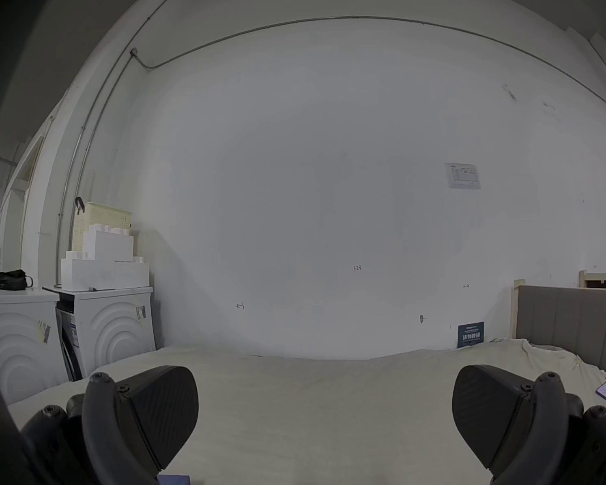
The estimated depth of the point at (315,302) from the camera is 45 inches.
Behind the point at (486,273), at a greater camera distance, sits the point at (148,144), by 21 inches.
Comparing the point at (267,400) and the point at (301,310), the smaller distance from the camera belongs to the point at (267,400).
